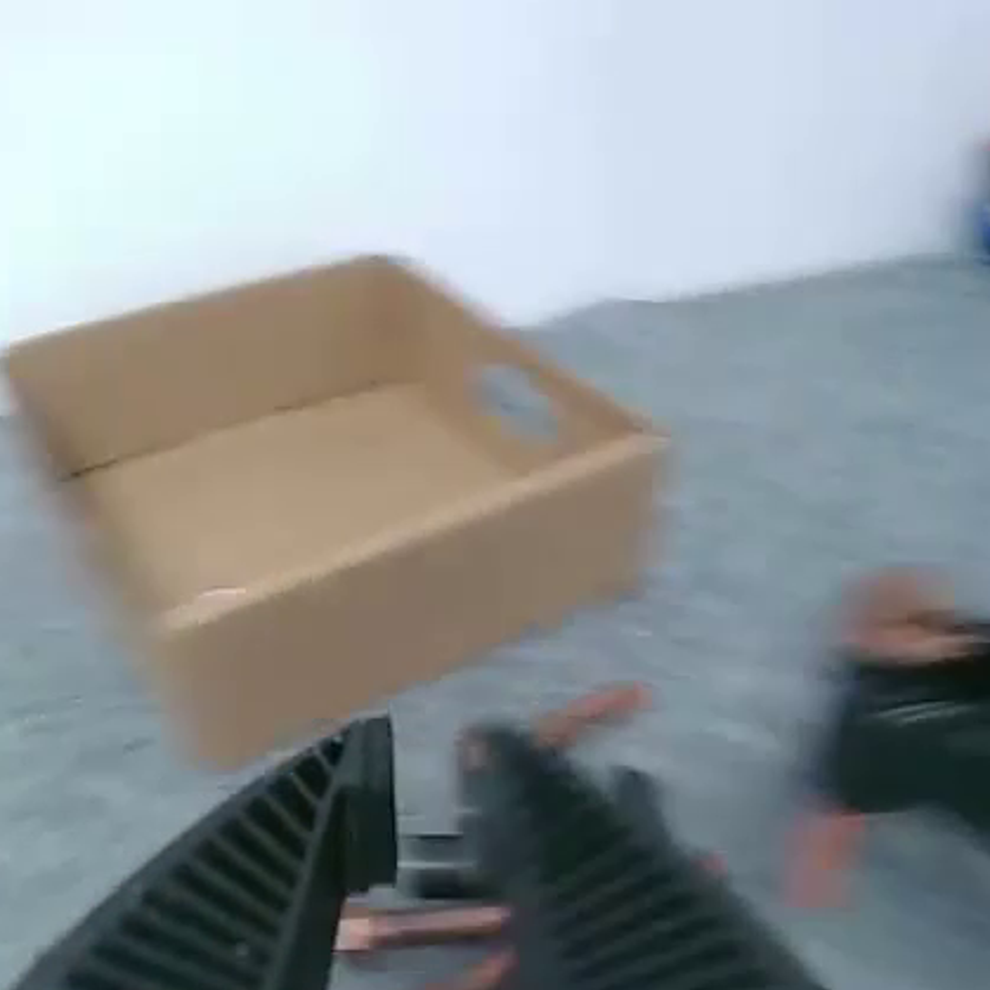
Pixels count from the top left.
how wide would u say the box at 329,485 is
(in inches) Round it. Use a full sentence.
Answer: The span of the box at 329,485 from edge to edge is 8 inches.
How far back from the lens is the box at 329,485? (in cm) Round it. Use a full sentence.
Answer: The box at 329,485 sits 46 centimetres from the camera.
